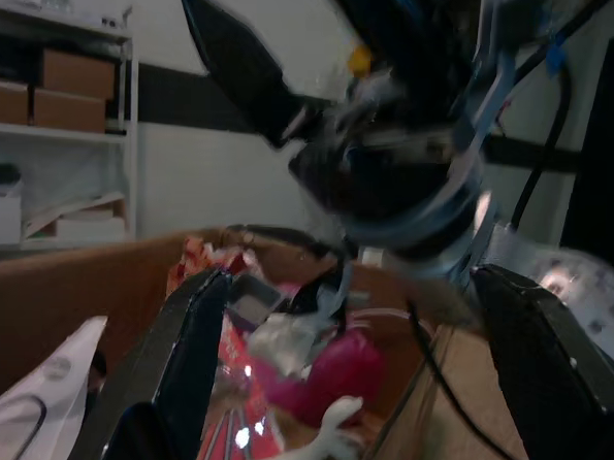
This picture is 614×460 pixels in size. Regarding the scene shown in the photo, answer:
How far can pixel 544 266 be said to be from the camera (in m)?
0.25

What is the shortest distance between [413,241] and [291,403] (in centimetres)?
14.6

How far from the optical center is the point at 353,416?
0.783 feet

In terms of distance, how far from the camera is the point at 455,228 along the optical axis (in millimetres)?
198

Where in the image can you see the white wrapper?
(25, 390)

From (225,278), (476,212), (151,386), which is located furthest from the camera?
(476,212)

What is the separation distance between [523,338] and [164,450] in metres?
0.07

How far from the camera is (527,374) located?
0.265ft

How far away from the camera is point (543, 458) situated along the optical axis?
7.5cm

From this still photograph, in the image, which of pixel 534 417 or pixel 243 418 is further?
pixel 243 418

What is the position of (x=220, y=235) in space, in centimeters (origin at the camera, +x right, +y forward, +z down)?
(-9.5, 46.3, 0.6)

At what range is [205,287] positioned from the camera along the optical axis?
3.52 inches

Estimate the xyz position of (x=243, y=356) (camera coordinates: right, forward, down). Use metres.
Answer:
(-0.039, 0.259, 0.078)

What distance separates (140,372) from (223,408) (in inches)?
7.60

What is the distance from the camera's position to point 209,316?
0.09 m

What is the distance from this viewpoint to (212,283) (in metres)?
0.09

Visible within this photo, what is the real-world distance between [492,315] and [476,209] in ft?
0.38

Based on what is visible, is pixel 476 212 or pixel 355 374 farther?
pixel 355 374
